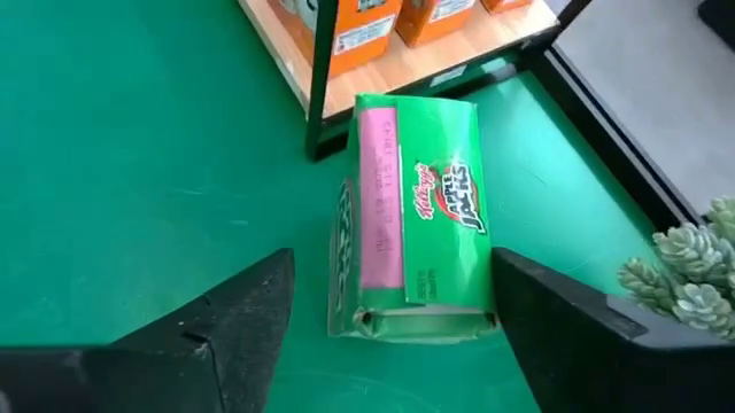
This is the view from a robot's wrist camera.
1. Tell me which of the spot at column 373, row 304 and the spot at column 304, row 381 sits nearer to the lens.
The spot at column 373, row 304, I think.
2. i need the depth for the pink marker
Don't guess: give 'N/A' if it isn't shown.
N/A
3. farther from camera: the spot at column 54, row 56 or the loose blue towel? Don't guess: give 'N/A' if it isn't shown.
N/A
4. Do you see a green cereal box anywhere? (Y/N)
Y
5. Give me the depth of the spot at column 558, row 274.
Close to 0.087 m.
